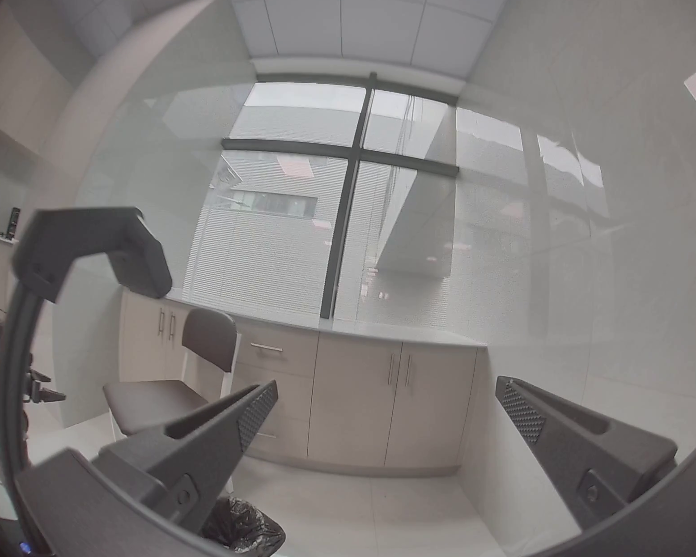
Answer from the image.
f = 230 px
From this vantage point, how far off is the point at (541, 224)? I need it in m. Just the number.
0.67
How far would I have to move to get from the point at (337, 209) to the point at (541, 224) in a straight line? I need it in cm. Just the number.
125
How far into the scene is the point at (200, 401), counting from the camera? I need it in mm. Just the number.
805
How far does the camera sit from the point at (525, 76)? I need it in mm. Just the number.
675
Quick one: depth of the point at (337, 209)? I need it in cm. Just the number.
160
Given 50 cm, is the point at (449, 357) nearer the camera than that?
Nope.
